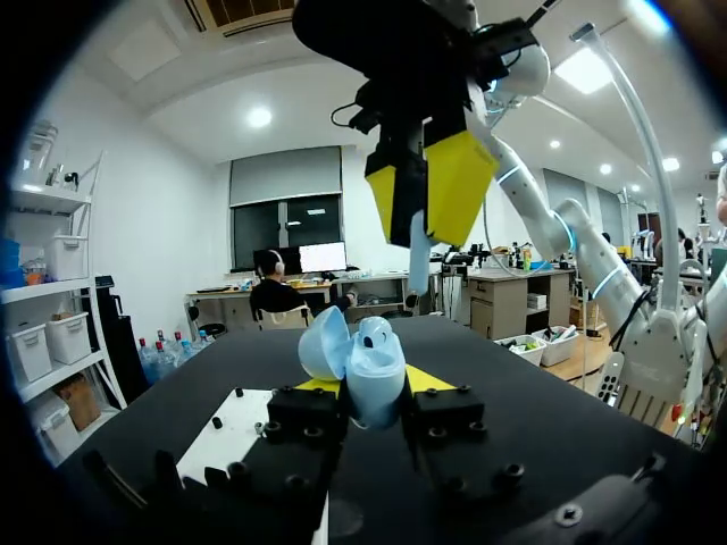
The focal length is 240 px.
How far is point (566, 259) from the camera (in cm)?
178.8
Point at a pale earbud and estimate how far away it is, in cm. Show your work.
Position in the image: (418, 254)
Edge pixels: (420, 295), (422, 210)
Apparent span = √((422 - 420)² + (295 - 210)²) = 85 px
Real span ≈ 3.1 cm
Distance from the camera = focal length × real span / apparent span = 240 × 3.1 / 85 = 8.8 cm
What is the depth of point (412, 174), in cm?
9.8
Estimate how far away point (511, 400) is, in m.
0.241
